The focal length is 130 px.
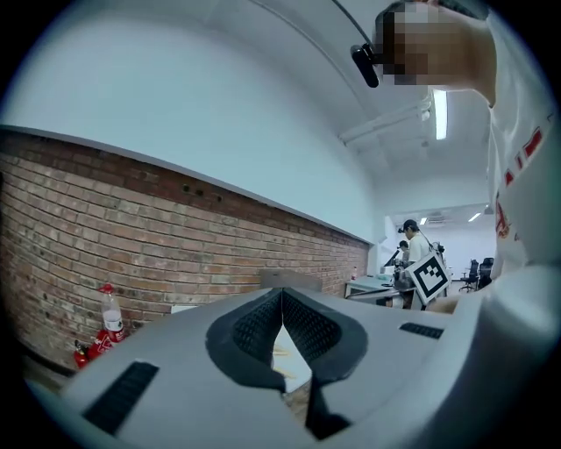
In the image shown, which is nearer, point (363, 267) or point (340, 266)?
point (340, 266)

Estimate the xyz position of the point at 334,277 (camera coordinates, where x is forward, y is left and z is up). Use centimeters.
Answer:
(152.5, -67.4, -67.3)

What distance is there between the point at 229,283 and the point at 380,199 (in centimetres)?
333.8

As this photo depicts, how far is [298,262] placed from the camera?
1.122 m

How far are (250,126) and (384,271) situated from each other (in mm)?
3756

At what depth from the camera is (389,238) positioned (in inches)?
113.83

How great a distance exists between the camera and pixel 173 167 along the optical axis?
499 millimetres

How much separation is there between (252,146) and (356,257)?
224.5 cm

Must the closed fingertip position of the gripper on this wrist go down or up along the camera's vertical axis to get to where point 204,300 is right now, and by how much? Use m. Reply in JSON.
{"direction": "down", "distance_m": 0.377}

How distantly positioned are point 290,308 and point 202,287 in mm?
749

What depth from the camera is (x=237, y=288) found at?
76.2 centimetres

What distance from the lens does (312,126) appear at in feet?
3.976

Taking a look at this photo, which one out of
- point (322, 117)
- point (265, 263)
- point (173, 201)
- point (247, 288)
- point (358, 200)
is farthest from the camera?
point (358, 200)

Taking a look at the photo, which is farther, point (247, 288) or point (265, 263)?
point (265, 263)

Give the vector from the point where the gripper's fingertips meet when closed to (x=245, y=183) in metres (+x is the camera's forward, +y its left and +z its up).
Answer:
(0.592, 0.198, 0.275)

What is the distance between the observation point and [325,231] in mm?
1432

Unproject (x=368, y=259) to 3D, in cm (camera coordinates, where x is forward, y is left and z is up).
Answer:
(253.6, -192.3, -77.2)

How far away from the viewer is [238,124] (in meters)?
0.684

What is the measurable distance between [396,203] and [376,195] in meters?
0.486

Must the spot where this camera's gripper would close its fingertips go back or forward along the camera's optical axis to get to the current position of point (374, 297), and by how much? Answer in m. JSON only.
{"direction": "forward", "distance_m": 0.072}

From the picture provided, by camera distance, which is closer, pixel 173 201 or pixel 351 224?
pixel 173 201

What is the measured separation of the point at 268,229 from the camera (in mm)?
951

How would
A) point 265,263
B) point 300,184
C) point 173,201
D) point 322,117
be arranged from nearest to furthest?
point 173,201 → point 265,263 → point 300,184 → point 322,117

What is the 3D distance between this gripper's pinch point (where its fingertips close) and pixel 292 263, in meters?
1.008

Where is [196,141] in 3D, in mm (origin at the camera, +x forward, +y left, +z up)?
(534, 416, 410)

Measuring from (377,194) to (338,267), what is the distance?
222.1 cm

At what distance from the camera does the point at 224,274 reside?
28.40 inches
